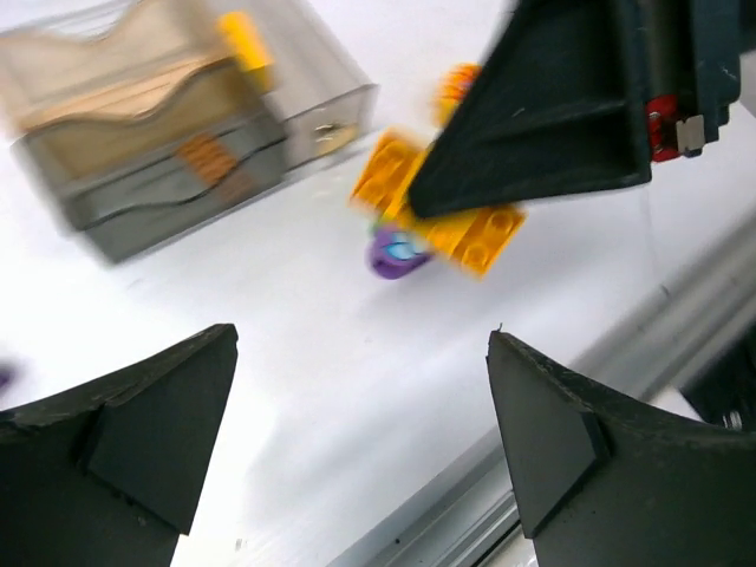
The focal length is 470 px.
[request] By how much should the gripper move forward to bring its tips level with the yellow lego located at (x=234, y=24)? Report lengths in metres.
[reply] 0.345
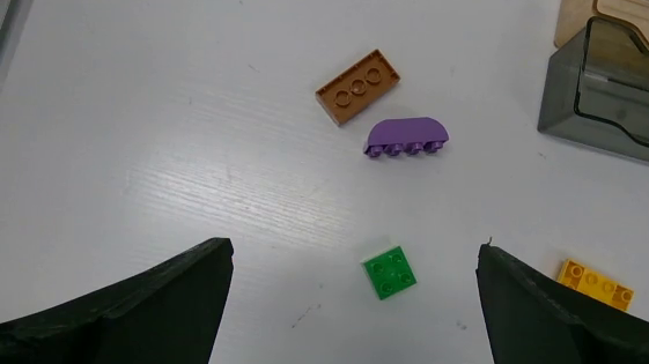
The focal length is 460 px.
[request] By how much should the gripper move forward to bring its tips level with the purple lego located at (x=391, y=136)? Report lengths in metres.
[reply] 0.173
